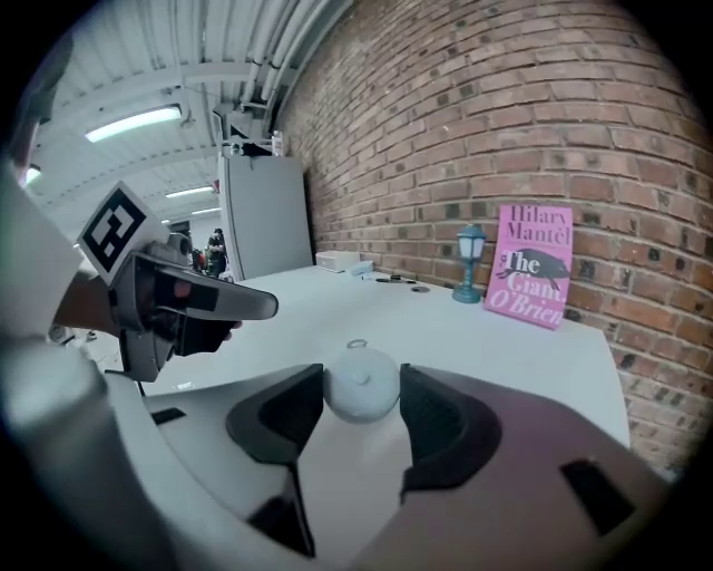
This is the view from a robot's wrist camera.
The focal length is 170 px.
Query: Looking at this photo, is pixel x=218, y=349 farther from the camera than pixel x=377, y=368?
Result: Yes
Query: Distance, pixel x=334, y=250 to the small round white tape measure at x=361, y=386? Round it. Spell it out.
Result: Thirty-nine inches
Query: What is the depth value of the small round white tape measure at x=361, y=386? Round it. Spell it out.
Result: Four inches
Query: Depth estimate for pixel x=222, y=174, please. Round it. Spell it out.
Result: Twenty-eight inches
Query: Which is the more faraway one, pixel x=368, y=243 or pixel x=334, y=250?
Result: Pixel x=334, y=250
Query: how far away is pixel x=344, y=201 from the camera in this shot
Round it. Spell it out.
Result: Thirty-three inches
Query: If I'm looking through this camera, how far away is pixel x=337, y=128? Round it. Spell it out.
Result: Twenty-eight inches
